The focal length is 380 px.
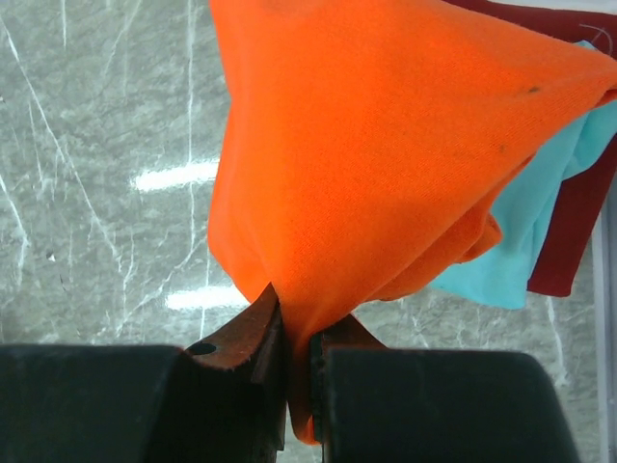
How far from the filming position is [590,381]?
0.377 metres

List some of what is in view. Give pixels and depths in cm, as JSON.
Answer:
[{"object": "teal shirt", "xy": [511, 251], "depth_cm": 26.8}, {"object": "bright orange cloth t-shirt", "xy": [386, 145], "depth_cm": 10.7}]

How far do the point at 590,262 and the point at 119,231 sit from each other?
0.501 m

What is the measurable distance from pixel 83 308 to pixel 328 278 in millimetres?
491

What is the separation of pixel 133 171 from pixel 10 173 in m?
0.170

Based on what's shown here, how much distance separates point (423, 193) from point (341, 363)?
7.3 centimetres

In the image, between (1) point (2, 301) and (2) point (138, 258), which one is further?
(1) point (2, 301)

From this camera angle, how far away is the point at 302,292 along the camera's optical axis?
0.338 feet

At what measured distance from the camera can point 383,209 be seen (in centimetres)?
10.3

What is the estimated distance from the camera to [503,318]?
0.382 meters

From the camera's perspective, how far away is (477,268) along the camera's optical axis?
0.917 feet

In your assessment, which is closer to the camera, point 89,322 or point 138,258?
point 138,258

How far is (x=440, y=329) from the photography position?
1.302ft

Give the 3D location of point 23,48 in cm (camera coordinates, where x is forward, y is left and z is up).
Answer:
(41.5, 32.4, 20.0)

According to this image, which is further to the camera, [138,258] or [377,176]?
[138,258]

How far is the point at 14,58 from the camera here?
42.0 cm

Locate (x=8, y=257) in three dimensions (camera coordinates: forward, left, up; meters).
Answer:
(0.486, 0.400, -0.036)

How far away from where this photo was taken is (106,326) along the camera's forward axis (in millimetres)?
481
